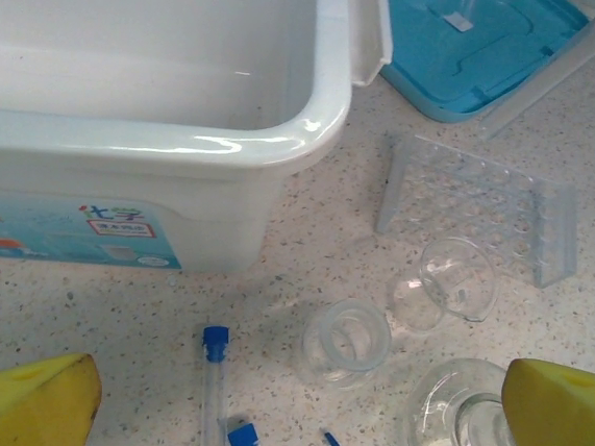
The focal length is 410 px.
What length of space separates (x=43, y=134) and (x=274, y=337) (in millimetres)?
189

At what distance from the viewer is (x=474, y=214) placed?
32.3 cm

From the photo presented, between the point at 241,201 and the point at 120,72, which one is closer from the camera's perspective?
the point at 241,201

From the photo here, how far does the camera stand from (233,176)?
12.1 centimetres

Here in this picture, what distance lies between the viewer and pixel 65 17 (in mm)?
315

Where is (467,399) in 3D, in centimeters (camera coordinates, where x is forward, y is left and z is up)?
(20.4, -8.7, -9.0)

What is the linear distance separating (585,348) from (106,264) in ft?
1.082

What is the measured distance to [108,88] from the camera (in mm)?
332

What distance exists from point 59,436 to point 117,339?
0.186 metres

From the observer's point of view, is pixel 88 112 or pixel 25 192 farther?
pixel 88 112

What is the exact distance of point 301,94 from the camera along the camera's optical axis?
147 mm

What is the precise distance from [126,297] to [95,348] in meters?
0.036

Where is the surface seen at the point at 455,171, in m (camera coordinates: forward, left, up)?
(0.340, -0.132, 0.043)

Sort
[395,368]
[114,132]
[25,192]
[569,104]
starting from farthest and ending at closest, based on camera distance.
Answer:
[569,104]
[395,368]
[25,192]
[114,132]

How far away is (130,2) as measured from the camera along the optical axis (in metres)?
0.304

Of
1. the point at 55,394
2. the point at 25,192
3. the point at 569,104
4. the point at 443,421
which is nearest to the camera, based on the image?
the point at 55,394

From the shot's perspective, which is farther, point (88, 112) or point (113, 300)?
point (88, 112)

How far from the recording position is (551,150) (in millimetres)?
365

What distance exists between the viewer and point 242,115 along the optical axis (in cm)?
33.4

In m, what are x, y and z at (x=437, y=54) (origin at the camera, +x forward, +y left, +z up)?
(0.396, -0.136, 0.164)

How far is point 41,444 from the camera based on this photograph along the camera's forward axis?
0.240 ft

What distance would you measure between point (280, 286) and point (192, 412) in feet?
0.313

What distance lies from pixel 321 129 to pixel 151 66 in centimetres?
27.5
